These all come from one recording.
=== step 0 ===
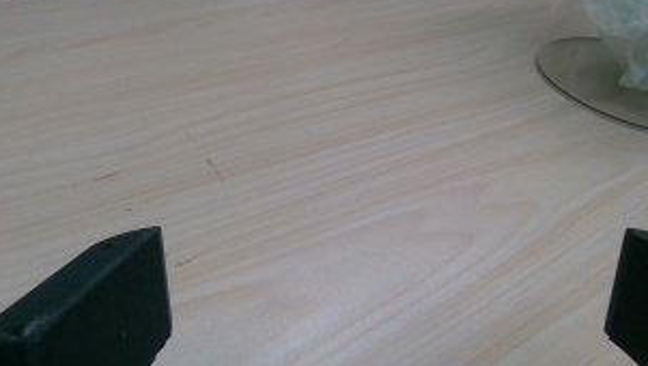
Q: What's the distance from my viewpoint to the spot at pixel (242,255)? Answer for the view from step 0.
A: 18.4 cm
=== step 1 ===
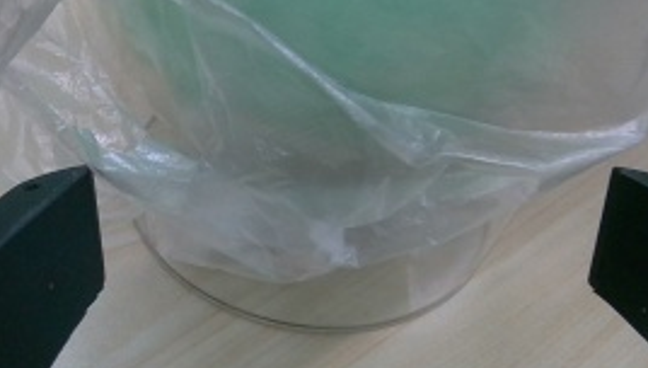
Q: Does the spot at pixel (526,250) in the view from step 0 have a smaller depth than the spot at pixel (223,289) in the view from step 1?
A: nope
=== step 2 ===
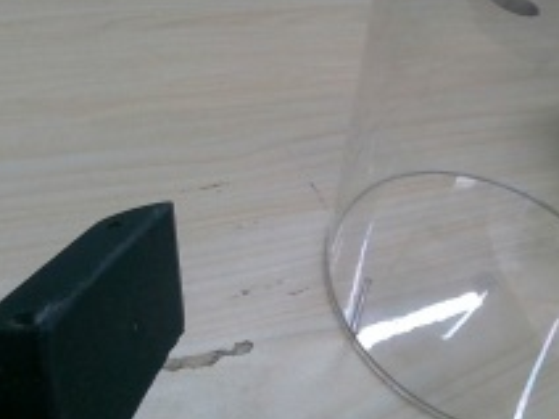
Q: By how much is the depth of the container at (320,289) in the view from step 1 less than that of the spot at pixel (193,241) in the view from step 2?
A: 6.5 cm
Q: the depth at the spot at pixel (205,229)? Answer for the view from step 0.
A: 19.3 cm
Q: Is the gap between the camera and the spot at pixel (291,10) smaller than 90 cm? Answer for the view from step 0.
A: yep
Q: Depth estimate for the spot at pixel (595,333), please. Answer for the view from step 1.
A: 17.6 cm
